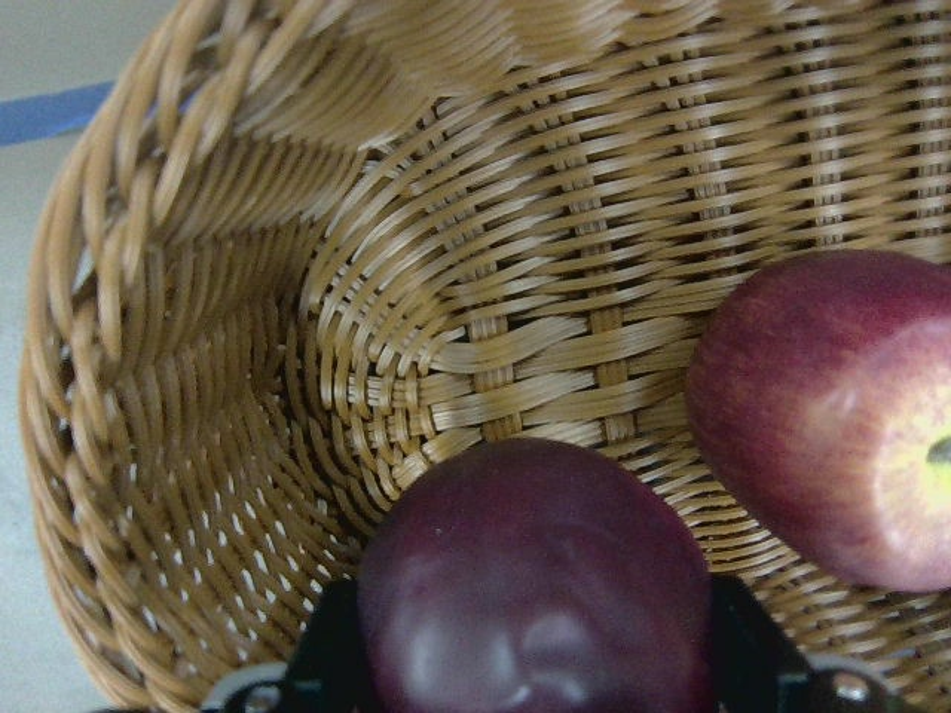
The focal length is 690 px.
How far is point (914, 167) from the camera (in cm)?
18.9
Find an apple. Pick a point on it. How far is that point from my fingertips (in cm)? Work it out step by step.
Where the fingertips would meet: pixel (529, 605), depth ≈ 16.0 cm
Apple: pixel (818, 389), depth ≈ 14.0 cm
Ahead = object depth - fingertip depth = 14.0 - 16.0 = -2.0 cm
Right of the fingertips ≈ 5.7 cm
Down from the fingertips ≈ -5.1 cm
Straight-line distance = √(ahead² + right² + down²) = √((-2.0)² + 5.7² + (-5.1)²) = 7.9 cm
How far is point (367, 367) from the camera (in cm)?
19.0
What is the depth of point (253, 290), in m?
0.165
